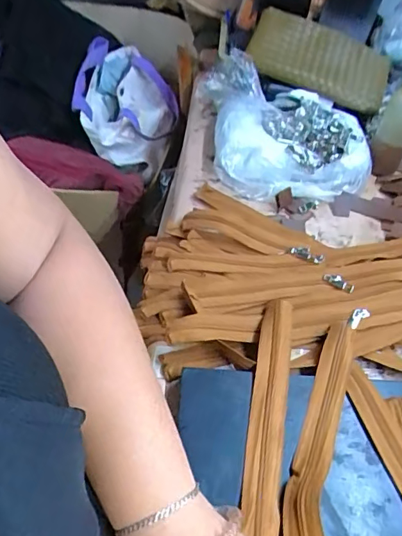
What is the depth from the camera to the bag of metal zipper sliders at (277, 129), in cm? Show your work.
Edges: (200, 88), (365, 184)
Actual size across the line of sight ≈ 25.4 cm
Apparent size = √((365 − 200)² + (184 − 88)²) = 191 px
Focal length ≈ 480 px
Distance = focal length × actual size / apparent size = 480 × 25.4 / 191 = 63.8 cm
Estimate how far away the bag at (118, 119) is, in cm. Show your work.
Edges: (137, 49), (99, 157)
Actual size across the line of sight ≈ 20.6 cm
Apparent size = √((137 − 99)² + (157 − 49)²) = 114 px
Distance = focal length × actual size / apparent size = 480 × 20.6 / 114 = 86.7 cm
